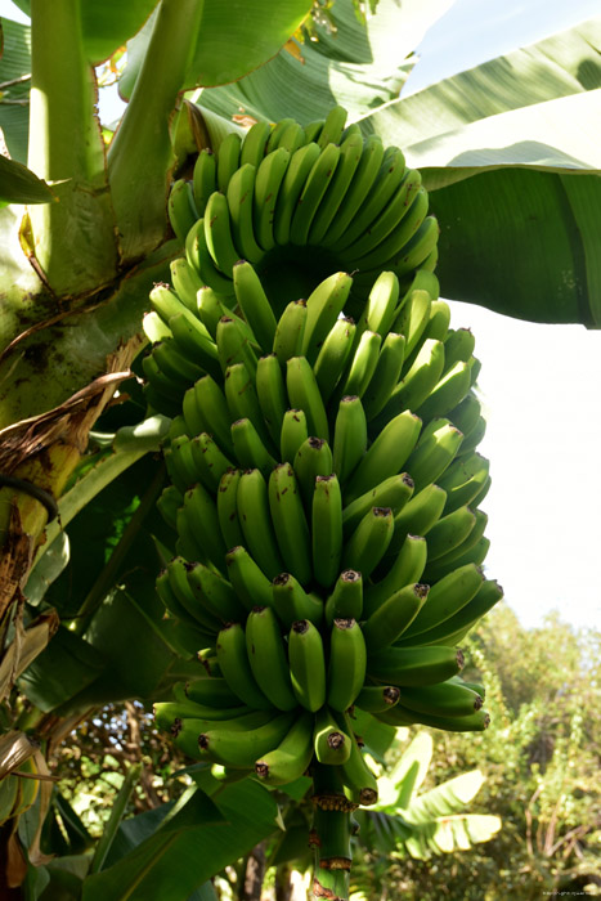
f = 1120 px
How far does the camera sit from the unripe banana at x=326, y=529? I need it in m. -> About 1.266 meters.
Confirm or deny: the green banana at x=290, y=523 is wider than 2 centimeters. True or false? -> True.
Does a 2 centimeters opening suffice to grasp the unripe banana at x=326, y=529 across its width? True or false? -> False.
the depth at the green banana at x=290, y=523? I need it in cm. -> About 128.7 centimeters.
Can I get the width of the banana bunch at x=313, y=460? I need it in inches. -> About 15.0 inches.
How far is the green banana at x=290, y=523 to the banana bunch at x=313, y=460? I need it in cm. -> About 7.7 centimeters.
